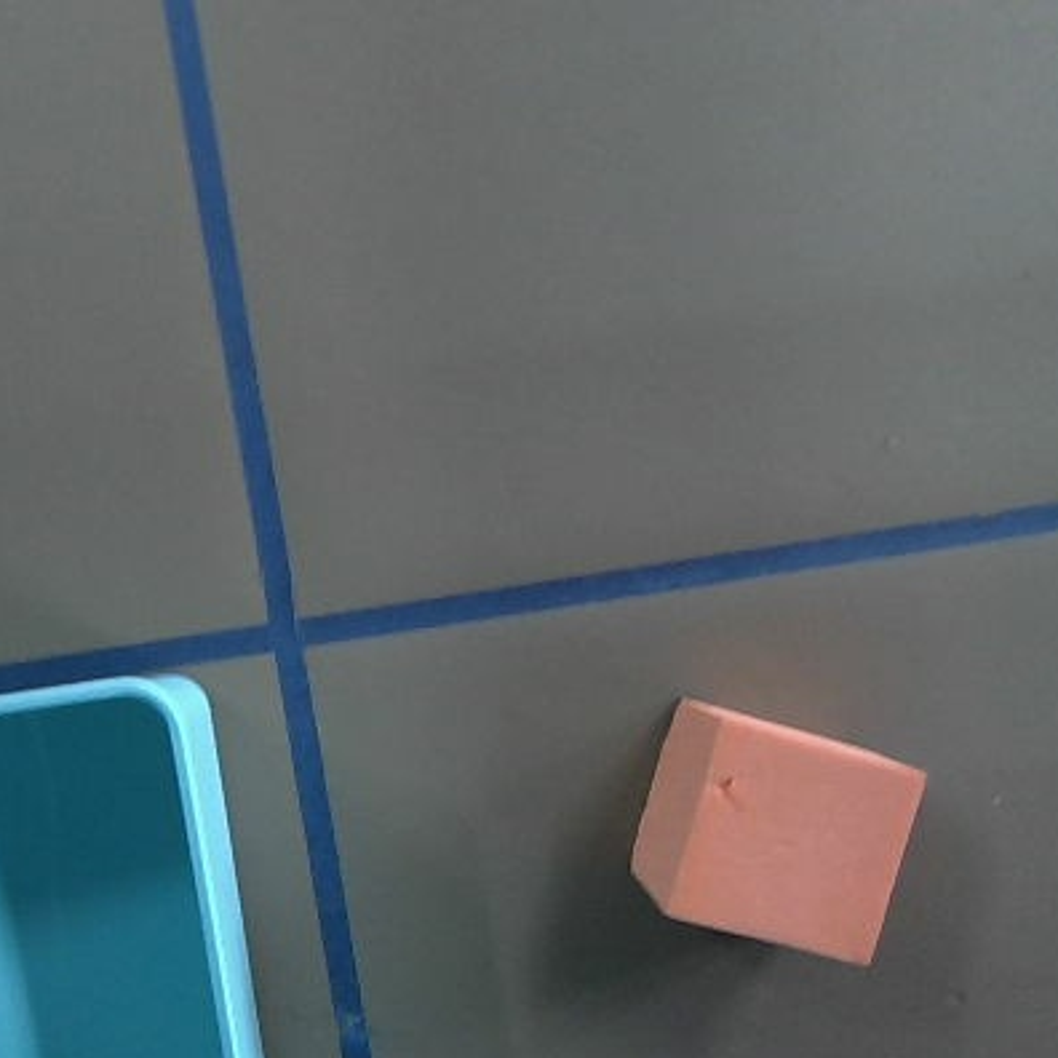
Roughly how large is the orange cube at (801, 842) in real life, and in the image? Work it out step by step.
Actual size ≈ 7.9 cm
Edges: (647, 799), (899, 870)
Size in pixels = √((899 − 647)² + (870 − 799)²) = 262 px
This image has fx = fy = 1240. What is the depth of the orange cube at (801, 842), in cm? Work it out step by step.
Depth = focal length × actual size ÷ size in pixels = 1240 × 7.9 ÷ 262 = 37.4 cm
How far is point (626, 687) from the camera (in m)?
0.42
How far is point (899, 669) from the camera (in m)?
0.42
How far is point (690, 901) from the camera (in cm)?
36.2
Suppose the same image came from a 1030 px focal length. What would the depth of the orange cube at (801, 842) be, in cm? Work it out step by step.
Depth = focal length × actual size ÷ size in pixels = 1030 × 7.9 ÷ 262 = 31.1 cm
